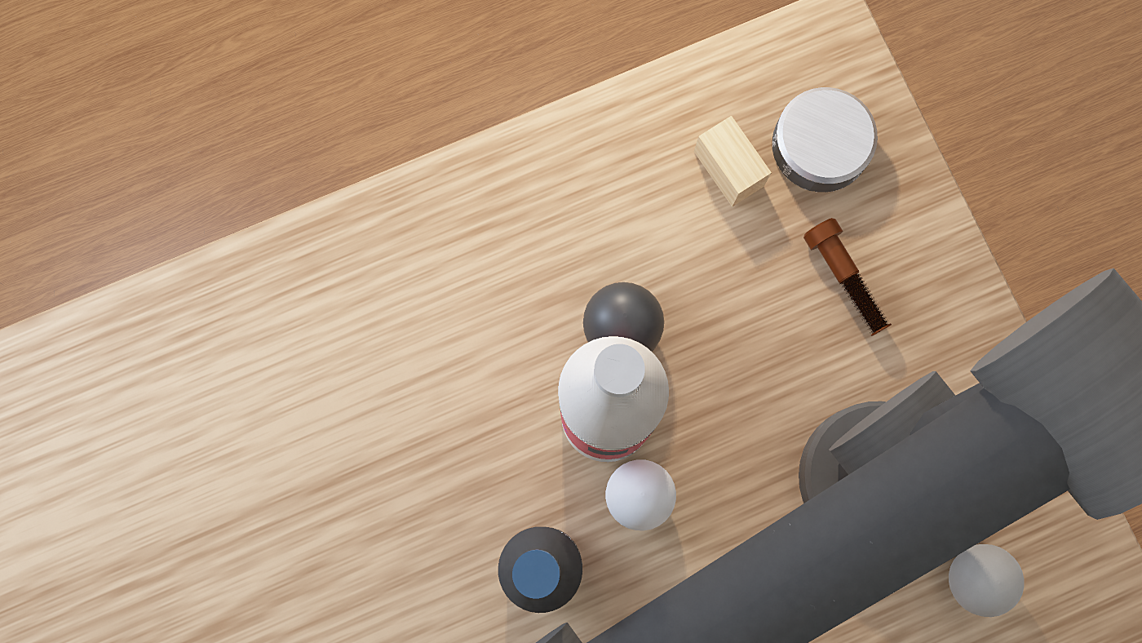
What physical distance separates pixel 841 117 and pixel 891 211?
0.308 feet

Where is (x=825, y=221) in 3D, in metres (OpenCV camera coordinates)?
(0.213, -0.084, 1.003)

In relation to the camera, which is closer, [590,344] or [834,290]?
[590,344]

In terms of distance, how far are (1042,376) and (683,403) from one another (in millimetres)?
413

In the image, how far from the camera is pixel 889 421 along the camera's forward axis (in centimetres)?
79.8

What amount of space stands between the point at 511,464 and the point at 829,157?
0.370m

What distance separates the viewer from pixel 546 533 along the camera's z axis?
2.763 feet

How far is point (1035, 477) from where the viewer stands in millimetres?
645

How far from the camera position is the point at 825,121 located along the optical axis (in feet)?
3.323

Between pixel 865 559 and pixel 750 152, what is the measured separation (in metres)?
0.423

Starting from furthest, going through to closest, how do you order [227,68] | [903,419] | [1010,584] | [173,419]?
[227,68] → [173,419] → [1010,584] → [903,419]

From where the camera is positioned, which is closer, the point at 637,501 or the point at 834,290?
the point at 637,501

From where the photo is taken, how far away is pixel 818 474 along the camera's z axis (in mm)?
962

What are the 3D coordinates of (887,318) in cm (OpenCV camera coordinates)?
(26.9, -0.2, 101.9)

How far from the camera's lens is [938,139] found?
1.767 metres

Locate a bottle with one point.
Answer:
(540, 569)

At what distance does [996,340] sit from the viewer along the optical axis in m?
1.016

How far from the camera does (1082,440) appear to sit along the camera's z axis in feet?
2.050
